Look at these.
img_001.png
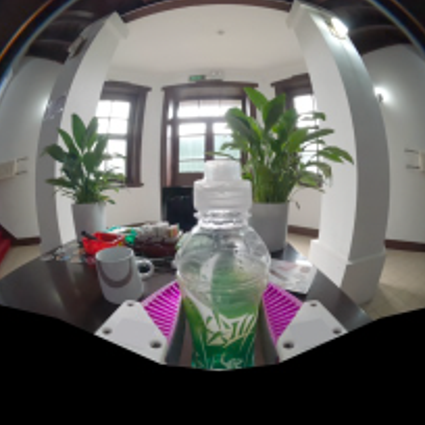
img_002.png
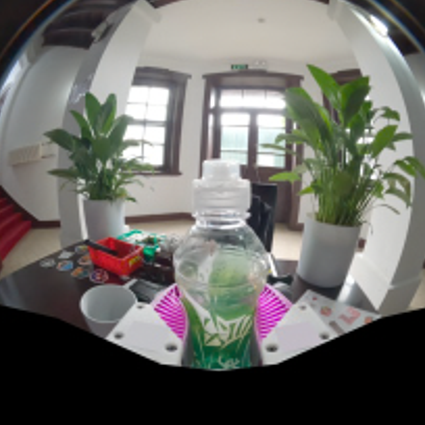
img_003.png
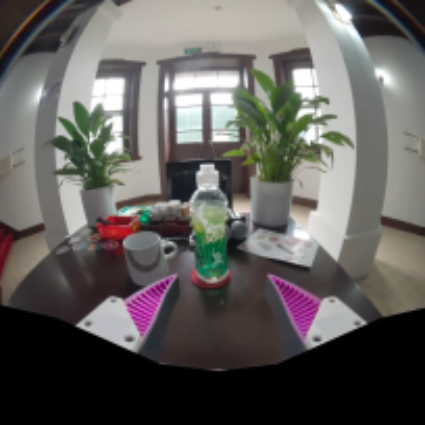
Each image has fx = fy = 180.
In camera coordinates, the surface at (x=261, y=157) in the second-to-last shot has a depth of 3.427 meters.
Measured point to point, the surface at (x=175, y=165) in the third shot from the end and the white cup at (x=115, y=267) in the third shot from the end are 3.755 meters apart.
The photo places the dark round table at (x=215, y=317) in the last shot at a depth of 0.259 meters.
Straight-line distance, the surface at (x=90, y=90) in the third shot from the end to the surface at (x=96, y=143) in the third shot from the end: 1.194 meters.
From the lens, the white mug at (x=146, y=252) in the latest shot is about 0.312 meters away.
